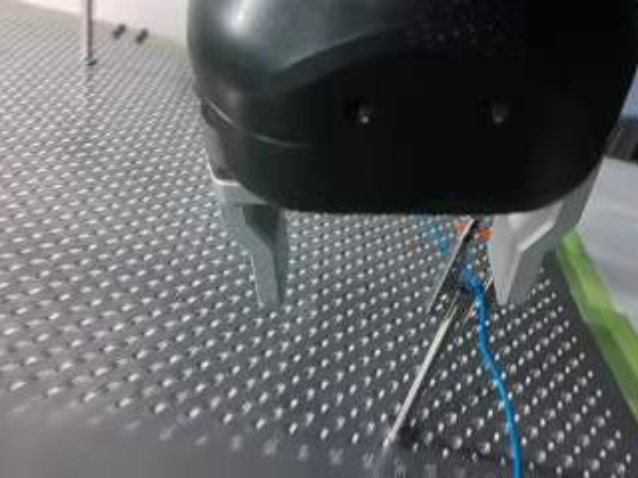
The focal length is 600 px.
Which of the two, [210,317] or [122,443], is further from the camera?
[210,317]

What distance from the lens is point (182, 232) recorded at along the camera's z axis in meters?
0.509

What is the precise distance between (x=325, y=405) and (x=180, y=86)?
0.496m

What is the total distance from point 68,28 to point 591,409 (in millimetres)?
764

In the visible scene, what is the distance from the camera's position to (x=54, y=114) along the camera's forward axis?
2.040 feet

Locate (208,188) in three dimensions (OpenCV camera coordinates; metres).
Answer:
(-0.103, -0.047, 0.575)

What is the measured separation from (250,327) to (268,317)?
0.74 inches

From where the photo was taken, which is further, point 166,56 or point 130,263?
point 166,56

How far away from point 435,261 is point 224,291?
0.208 m

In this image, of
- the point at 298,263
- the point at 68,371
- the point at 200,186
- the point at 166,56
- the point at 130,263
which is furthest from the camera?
the point at 166,56

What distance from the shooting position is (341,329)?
45.3 centimetres

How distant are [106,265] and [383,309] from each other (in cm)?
21.4

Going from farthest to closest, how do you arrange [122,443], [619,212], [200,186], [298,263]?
[619,212] > [200,186] > [298,263] > [122,443]

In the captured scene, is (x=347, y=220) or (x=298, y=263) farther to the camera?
(x=347, y=220)

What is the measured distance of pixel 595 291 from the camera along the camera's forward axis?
582mm

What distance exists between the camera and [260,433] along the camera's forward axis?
36.2 cm

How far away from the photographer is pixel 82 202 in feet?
1.679

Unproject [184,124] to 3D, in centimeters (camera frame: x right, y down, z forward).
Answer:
(-14.6, -12.5, 67.3)

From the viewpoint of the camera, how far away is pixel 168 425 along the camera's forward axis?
1.159 ft

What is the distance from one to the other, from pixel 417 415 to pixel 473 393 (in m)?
0.055

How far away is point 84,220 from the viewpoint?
49.2 centimetres

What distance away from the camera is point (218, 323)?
1.409 feet

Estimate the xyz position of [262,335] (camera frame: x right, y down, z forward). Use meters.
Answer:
(-0.040, 0.069, 0.430)
